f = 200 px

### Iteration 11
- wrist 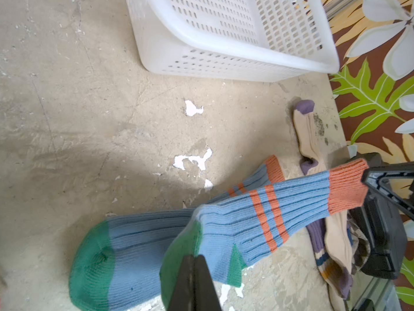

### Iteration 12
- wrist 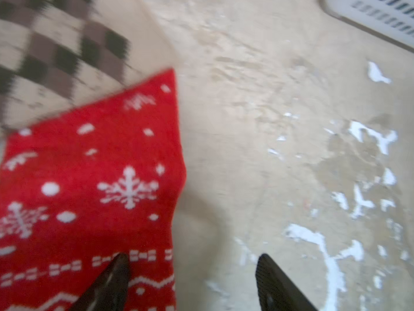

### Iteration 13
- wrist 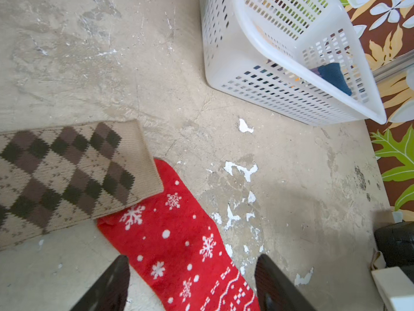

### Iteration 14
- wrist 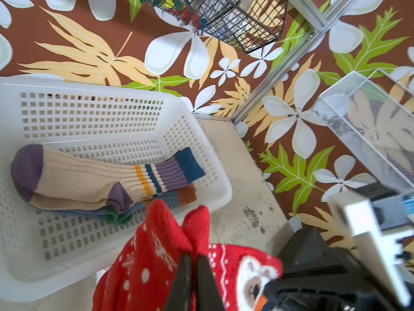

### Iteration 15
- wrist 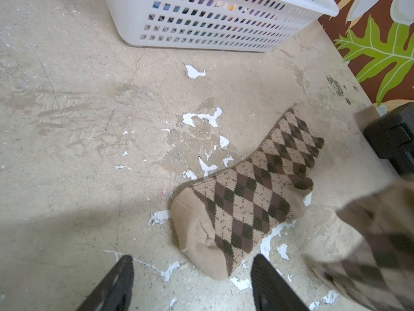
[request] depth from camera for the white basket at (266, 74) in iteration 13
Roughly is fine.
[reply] around 9 inches
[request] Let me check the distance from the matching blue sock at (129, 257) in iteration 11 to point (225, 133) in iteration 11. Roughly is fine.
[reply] around 8 inches
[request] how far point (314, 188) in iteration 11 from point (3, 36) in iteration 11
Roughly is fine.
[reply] around 12 inches
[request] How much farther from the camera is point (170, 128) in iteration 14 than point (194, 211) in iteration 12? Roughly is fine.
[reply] 15 inches
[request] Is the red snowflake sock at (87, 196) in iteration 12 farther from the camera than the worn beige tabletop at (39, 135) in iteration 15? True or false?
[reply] false
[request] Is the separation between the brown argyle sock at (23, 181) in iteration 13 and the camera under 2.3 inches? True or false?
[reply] false
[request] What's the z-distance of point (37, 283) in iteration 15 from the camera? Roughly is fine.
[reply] around 4 inches
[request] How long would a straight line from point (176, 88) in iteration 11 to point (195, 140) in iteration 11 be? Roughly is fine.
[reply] around 3 inches
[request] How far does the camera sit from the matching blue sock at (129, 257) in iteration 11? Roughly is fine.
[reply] around 7 inches
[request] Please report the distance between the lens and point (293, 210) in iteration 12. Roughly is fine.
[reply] around 5 inches
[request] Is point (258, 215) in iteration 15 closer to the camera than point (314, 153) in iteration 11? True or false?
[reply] true
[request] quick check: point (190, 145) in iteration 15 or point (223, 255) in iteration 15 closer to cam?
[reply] point (223, 255) in iteration 15
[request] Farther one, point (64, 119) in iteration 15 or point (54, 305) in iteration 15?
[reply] point (64, 119) in iteration 15
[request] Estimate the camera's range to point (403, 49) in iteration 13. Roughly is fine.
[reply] around 25 inches
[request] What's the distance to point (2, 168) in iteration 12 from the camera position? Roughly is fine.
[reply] around 3 inches
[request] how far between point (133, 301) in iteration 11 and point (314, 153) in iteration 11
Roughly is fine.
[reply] around 17 inches
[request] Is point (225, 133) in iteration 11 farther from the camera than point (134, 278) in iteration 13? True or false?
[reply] true
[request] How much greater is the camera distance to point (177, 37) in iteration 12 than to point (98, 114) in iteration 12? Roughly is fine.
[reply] around 1 inch
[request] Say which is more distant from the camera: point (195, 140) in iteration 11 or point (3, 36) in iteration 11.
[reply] point (195, 140) in iteration 11
